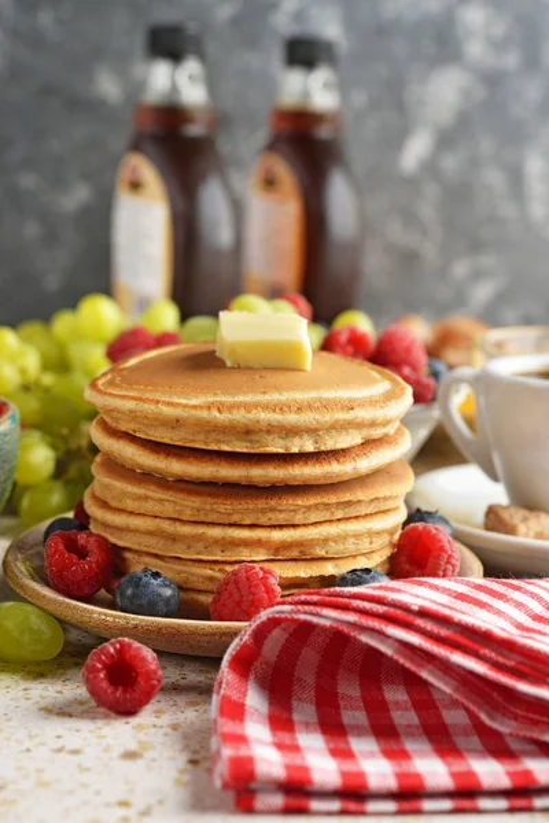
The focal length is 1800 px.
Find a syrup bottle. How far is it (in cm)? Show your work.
Location: (174, 191)
Endpoints: (174, 26), (183, 314)
Size in the image = sqrt((183 - 174)^2 + (314 - 26)^2) = 288 px
True size: about 15.5 cm
Distance from the camera = focal length * true size / size in the image = 1800 * 15.5 / 288 = 96.9 cm
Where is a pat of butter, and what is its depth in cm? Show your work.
Location: (264, 340)
Endpoints: (217, 335), (310, 347)
Size in the image = sqrt((310 - 217)^2 + (347 - 335)^2) = 94 px
True size: about 3.0 cm
Distance from the camera = focal length * true size / size in the image = 1800 * 3.0 / 94 = 57.4 cm
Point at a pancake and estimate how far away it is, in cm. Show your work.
Location: (250, 401)
Endpoints: (85, 395), (409, 406)
Size in the image = sqrt((409 - 85)^2 + (406 - 395)^2) = 324 px
True size: about 10.0 cm
Distance from the camera = focal length * true size / size in the image = 1800 * 10.0 / 324 = 55.6 cm
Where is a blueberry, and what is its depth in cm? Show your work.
Location: (147, 594)
Endpoints: (115, 590), (179, 598)
Size in the image = sqrt((179 - 115)^2 + (598 - 590)^2) = 64 px
True size: about 1.9 cm
Distance from the camera = focal length * true size / size in the image = 1800 * 1.9 / 64 = 53.4 cm
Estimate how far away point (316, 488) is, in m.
0.556
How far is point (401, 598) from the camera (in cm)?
49.9
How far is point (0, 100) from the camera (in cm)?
108.5
